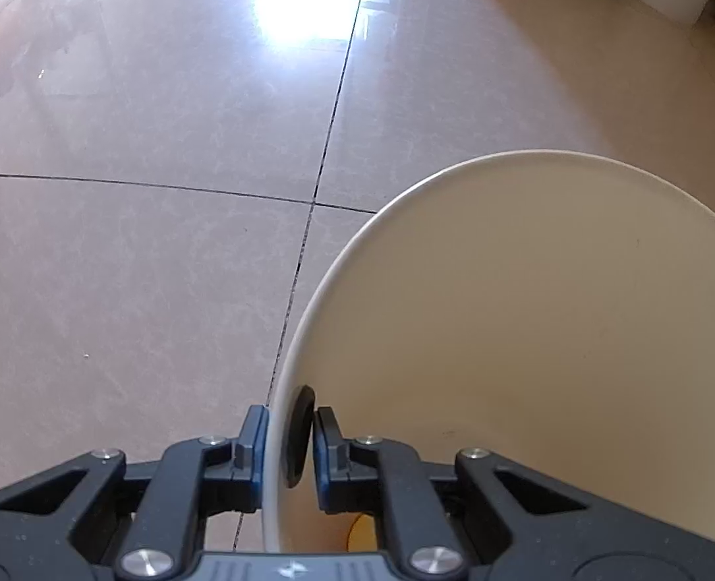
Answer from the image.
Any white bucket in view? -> yes
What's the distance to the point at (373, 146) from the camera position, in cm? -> 53.6 cm
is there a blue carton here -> no
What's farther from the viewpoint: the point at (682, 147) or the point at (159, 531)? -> the point at (682, 147)
